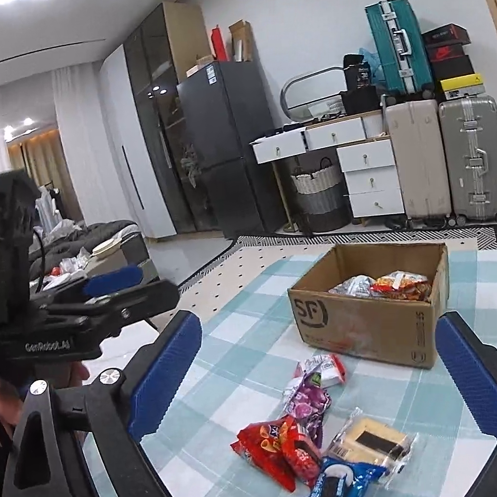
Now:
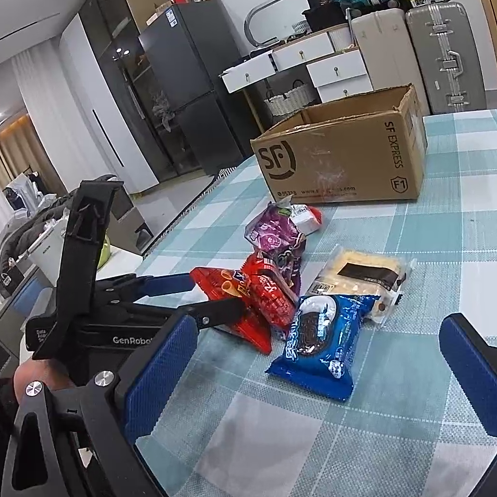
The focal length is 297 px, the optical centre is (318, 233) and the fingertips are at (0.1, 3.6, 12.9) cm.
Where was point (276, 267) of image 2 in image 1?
[306, 432]
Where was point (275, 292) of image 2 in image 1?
[307, 460]
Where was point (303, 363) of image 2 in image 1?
out of view
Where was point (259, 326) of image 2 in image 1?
[286, 470]
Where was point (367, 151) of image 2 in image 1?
[395, 326]
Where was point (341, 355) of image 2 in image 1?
out of view
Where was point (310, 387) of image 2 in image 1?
out of view
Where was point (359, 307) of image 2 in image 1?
[370, 477]
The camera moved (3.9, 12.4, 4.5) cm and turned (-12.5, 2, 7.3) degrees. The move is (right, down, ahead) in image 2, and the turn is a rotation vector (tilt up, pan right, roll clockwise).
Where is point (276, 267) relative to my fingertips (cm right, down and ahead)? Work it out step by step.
Same point in image 1: (306, 432)
Lens distortion: too large to triangulate
Depth: about 26.1 cm
Right of the camera = (x - centre x) * depth / focal length = (276 - 318) * 26.1 / 297 = -3.7 cm
Down from the camera = (y - centre y) * depth / focal length = (267 - 233) * 26.1 / 297 = 3.0 cm
From the fingertips = (right, down, depth) - fingertips = (-3.7, 3.0, 26.1) - (0.1, 3.6, 12.9) = (-3.8, -0.6, 13.2) cm
Is that point where the fingertips would close? no
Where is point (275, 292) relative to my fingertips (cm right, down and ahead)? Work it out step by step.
Same point in image 1: (307, 460)
Lens distortion: too large to triangulate
Depth: about 23.7 cm
Right of the camera = (x - centre x) * depth / focal length = (275 - 318) * 23.7 / 297 = -3.4 cm
Down from the camera = (y - centre y) * depth / focal length = (292 - 233) * 23.7 / 297 = 4.7 cm
From the fingertips = (right, down, depth) - fingertips = (-3.4, 4.7, 23.7) - (0.1, 3.6, 12.9) = (-3.5, 1.1, 10.8) cm
Is that point where the fingertips would close? no
